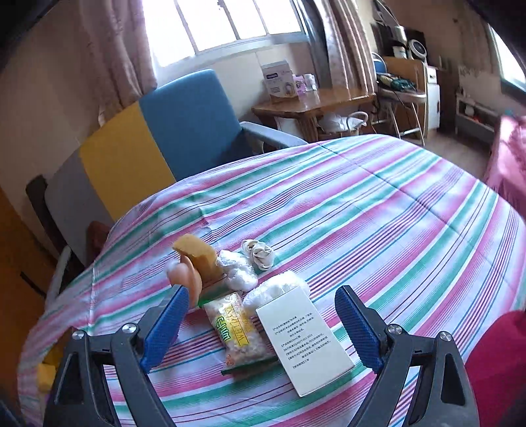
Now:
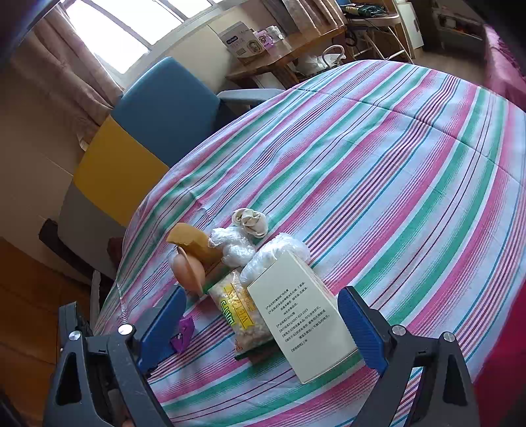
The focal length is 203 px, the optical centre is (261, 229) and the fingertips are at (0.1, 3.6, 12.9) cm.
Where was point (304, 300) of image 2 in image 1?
[309, 327]
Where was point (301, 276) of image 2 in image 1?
[310, 308]
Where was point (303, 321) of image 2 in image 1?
[307, 344]
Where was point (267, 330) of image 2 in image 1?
[262, 351]
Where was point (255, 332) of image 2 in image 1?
[248, 351]
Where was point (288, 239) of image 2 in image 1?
[295, 277]
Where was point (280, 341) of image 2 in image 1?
[284, 358]
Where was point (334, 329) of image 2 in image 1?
[333, 352]
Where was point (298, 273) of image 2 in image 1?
[307, 305]
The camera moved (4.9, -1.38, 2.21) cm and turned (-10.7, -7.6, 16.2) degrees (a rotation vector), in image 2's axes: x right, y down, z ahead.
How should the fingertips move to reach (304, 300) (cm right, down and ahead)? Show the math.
In image 1: (309, 327)
Lens distortion: too large to triangulate
Depth by eye ≈ 13.5 cm
Right of the camera ≈ 3.0 cm
Down from the camera ≈ 5.0 cm
Offset = (right, down, depth) − fingertips = (3.0, 5.0, 13.5) − (0.1, 3.6, 12.9) = (2.9, 1.4, 0.6) cm
Between the fingers? maybe
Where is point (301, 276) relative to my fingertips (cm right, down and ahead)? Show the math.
In image 1: (310, 308)
Lens distortion: too large to triangulate
Depth by eye ≈ 14.5 cm
Right of the camera ≈ 3.0 cm
Down from the camera ≈ 3.5 cm
Offset = (right, down, depth) − fingertips = (3.0, 3.5, 14.5) − (0.1, 3.6, 12.9) = (2.9, -0.1, 1.6) cm
Between the fingers? no
